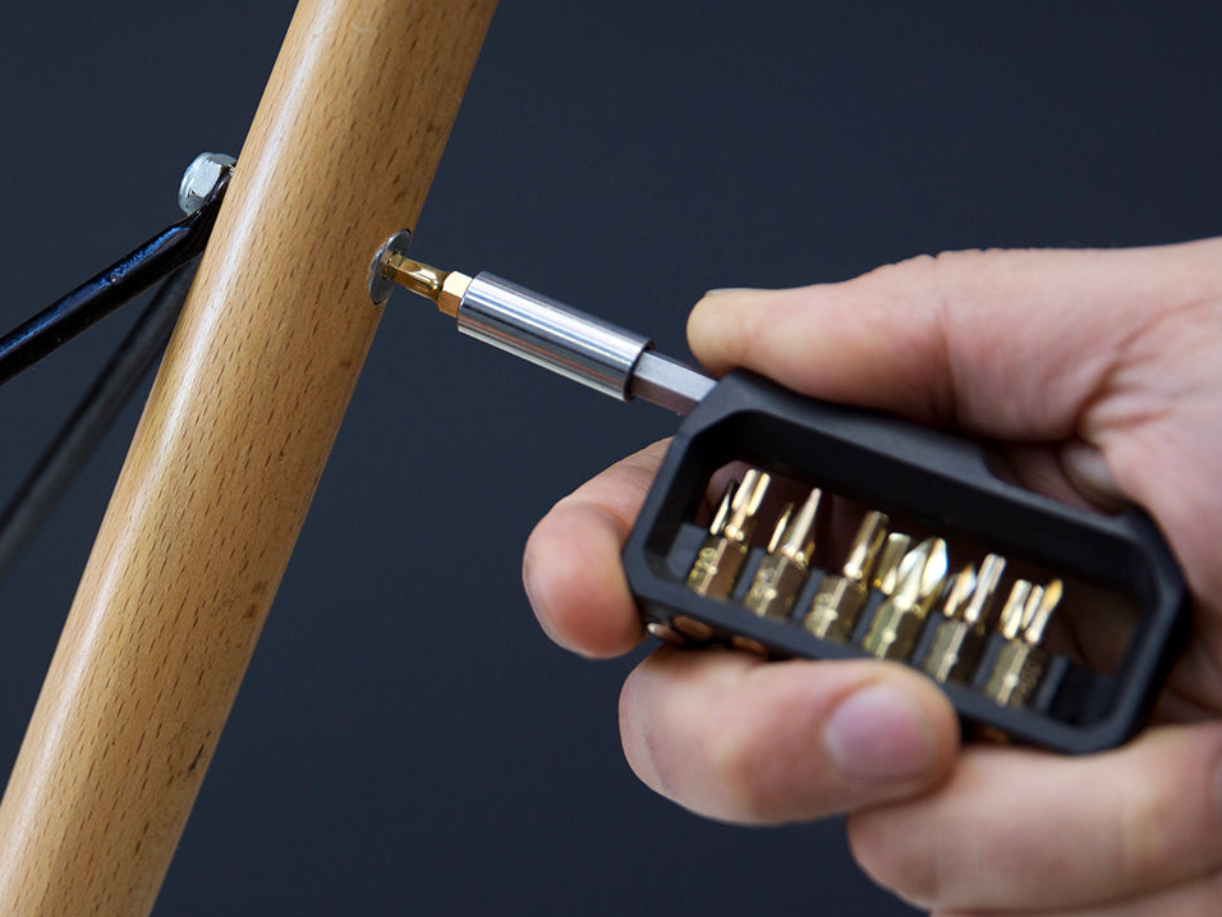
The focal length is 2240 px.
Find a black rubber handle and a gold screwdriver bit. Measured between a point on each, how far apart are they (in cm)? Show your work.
Black rubber handle: at (928, 501), depth: about 38.0 cm
Gold screwdriver bit: at (785, 560), depth: about 38.1 cm
Offset in the image plane: about 2.6 cm
Depth offset = 38.1 - 38.0 = 0.1 cm
Straight-line distance = sqrt(offset in the image plane^2 + depth offset^2) = sqrt(2.6^2 + 0.1^2) = 2.6 cm
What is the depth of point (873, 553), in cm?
38.1
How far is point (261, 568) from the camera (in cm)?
39.2
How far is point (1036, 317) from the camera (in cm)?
39.8
